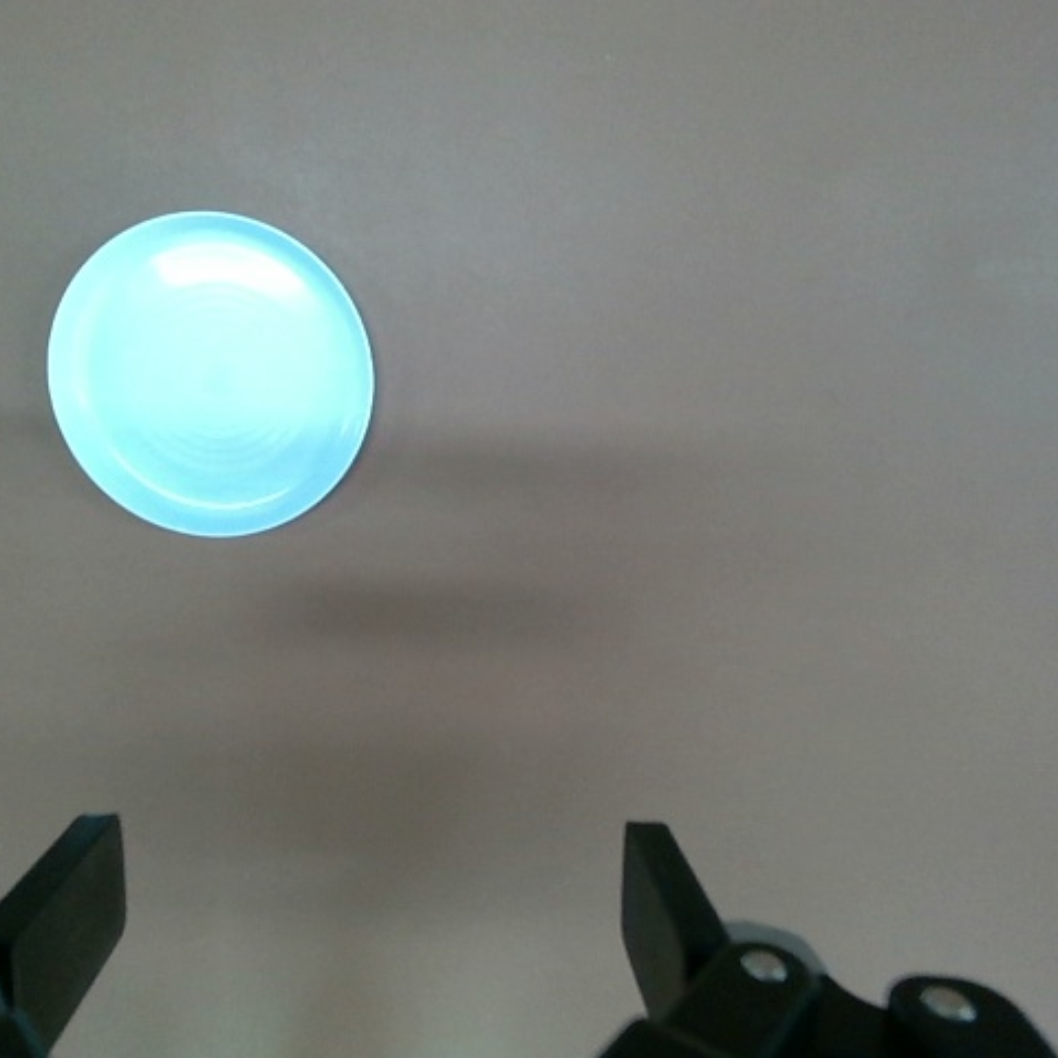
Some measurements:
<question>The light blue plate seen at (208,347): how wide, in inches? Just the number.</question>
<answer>7.4</answer>
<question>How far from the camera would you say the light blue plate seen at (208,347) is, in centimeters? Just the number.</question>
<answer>50.1</answer>
